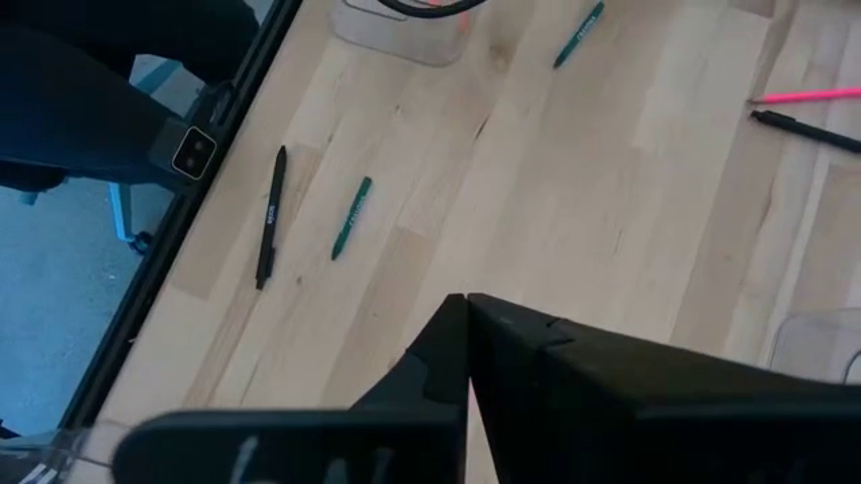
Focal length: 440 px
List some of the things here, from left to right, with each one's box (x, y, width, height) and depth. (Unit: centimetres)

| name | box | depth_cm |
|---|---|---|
| black pen | [256, 147, 32, 143] | 42.7 |
| clear plastic container | [331, 0, 147, 66] | 46.9 |
| pink pencil | [748, 87, 113, 17] | 44.0 |
| black pen | [751, 110, 110, 43] | 43.6 |
| clear plastic container | [770, 308, 91, 75] | 40.6 |

